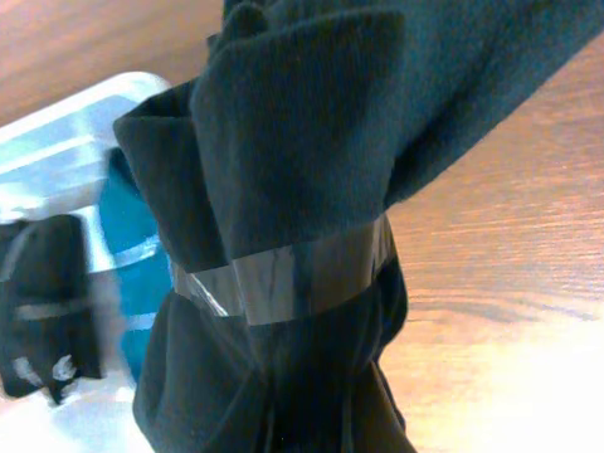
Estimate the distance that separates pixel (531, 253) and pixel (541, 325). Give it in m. The distance is about 0.050 m.
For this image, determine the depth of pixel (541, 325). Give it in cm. The depth is 28.7 cm.
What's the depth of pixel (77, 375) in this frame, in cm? The depth is 40.5 cm.
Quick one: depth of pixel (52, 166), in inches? The depth is 14.3 in.
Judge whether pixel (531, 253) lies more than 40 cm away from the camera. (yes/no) no
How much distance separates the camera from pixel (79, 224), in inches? Estimated at 16.9 in.
